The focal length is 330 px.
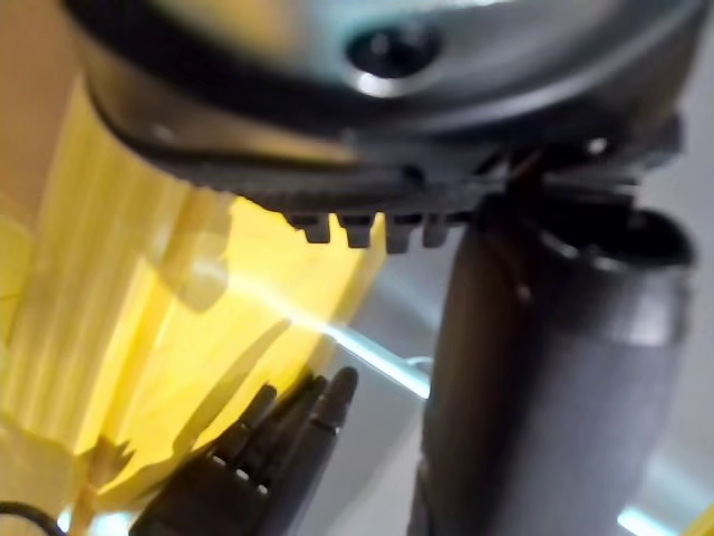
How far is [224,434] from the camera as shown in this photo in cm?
19.4

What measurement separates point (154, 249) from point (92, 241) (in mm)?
14

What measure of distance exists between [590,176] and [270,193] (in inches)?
2.08

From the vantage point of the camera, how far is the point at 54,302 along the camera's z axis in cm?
8.8

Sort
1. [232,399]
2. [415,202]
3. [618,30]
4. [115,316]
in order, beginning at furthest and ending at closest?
[232,399]
[115,316]
[415,202]
[618,30]

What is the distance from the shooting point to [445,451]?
66mm

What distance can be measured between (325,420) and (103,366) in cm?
13.5

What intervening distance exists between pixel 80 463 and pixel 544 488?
5.51 inches

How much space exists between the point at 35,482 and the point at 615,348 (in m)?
0.17

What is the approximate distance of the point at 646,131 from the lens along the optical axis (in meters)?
0.05

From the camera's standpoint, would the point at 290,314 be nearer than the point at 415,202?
No

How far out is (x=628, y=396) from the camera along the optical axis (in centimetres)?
4.5

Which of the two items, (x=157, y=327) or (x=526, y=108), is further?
(x=157, y=327)

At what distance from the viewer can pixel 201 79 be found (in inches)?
1.62

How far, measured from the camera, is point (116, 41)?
0.04 meters

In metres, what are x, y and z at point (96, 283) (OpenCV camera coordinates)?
(-0.073, -0.001, 0.088)

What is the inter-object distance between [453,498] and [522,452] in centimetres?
2.3

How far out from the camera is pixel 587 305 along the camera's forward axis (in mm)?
42

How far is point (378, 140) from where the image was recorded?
4.5 cm

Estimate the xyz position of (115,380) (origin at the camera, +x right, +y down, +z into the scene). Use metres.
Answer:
(-0.081, 0.029, 0.104)

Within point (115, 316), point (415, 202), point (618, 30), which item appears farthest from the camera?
point (115, 316)

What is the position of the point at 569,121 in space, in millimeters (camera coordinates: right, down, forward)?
(26, -22, 44)

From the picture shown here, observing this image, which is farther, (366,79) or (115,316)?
(115,316)
